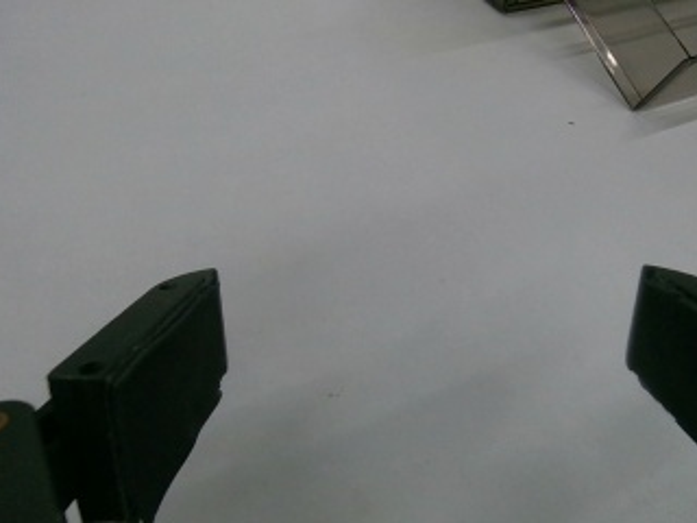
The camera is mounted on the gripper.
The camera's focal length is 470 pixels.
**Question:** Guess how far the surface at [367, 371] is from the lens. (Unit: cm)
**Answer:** Roughly 13.1 cm.

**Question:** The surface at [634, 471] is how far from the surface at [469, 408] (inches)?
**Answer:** Roughly 1.7 in.

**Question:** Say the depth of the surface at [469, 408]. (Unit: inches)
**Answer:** Roughly 4.9 in.

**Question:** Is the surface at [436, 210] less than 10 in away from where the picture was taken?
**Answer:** Yes.

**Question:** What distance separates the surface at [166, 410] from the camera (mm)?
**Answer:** Roughly 71 mm.

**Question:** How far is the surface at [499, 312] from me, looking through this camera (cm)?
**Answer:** Roughly 14.1 cm.

